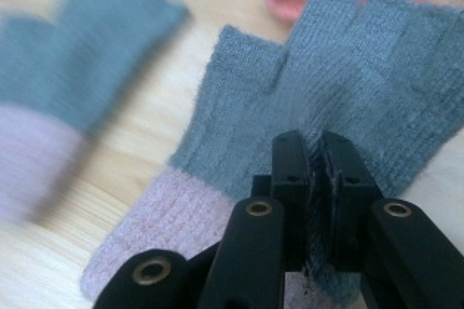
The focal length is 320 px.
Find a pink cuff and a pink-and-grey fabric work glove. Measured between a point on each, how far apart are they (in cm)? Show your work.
Pink cuff: pixel (24, 148), depth ≈ 18.0 cm
Pink-and-grey fabric work glove: pixel (50, 87), depth ≈ 18.1 cm
Offset in the image plane ≈ 3.7 cm
Depth offset = 18.1 − 18.0 = 0.1 cm
Distance = √(offset in the image plane² + depth offset²) = √(3.7² + 0.1²) = 3.7 cm
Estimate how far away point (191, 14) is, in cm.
21.3
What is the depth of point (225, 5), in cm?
21.5
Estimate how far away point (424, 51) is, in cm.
9.6
